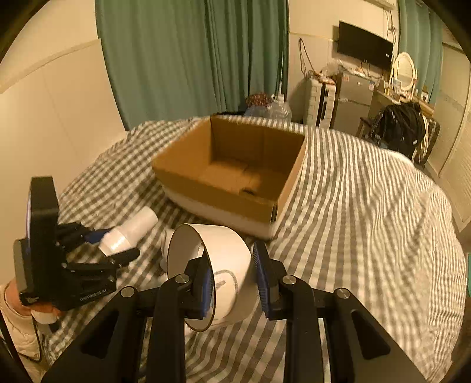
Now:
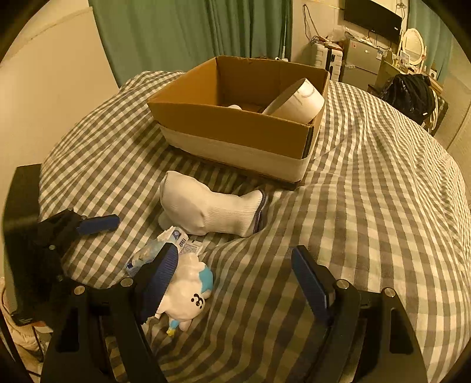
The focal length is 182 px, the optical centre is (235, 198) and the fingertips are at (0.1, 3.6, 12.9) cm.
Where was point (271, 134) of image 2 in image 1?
[245, 207]
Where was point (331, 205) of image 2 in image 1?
[287, 259]
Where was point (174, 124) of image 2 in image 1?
[172, 188]
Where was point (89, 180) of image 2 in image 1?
[104, 224]
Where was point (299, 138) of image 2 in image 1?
[266, 213]
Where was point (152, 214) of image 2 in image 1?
[155, 257]
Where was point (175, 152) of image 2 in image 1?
[173, 205]
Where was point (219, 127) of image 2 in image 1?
[207, 197]
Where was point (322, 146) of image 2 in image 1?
[299, 201]
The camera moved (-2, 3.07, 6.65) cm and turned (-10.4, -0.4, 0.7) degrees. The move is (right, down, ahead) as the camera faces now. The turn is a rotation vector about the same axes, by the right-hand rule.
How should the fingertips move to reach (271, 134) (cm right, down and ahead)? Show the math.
Match in image 1: (245, 207)
Lens distortion: too large to triangulate
Estimated depth ≈ 16.6 cm
Right of the camera ≈ 3.5 cm
Down from the camera ≈ -6.2 cm
From the fingertips = (right, down, depth) - fingertips = (3.5, -6.2, 16.6) - (0.1, 3.6, 12.9) = (3.4, -9.8, 3.7) cm
Between the fingers? no
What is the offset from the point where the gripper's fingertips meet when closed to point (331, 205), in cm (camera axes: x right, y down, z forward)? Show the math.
Match in image 1: (287, 259)
Lens distortion: too large to triangulate
Estimated depth ≈ 14.6 cm
Right of the camera ≈ 8.5 cm
Down from the camera ≈ 0.6 cm
From the fingertips = (right, down, depth) - fingertips = (8.5, 0.6, 14.6) - (0.1, 3.6, 12.9) = (8.4, -3.0, 1.7) cm
Between the fingers? no
